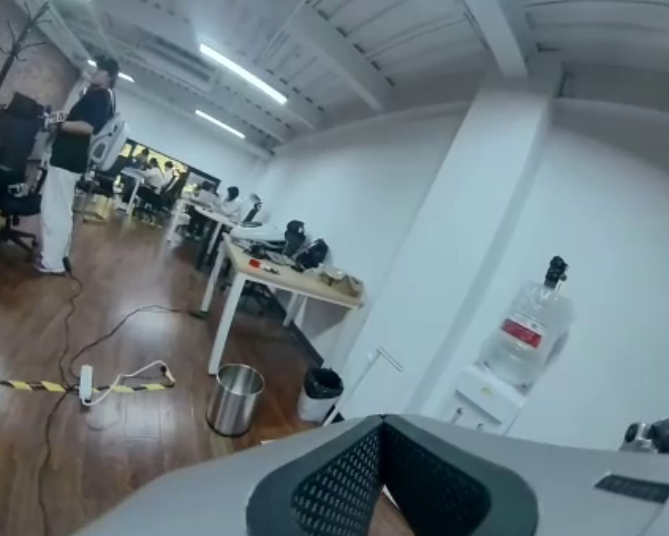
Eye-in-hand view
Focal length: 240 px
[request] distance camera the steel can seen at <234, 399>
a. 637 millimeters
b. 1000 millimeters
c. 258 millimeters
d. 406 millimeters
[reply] b
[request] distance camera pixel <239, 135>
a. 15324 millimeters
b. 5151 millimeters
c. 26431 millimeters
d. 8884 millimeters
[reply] b
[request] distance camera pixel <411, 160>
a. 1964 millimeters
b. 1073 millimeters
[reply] a
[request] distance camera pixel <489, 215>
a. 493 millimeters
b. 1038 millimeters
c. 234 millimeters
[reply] b
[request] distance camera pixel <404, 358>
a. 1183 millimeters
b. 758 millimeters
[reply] a
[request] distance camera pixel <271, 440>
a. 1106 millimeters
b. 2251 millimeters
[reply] a
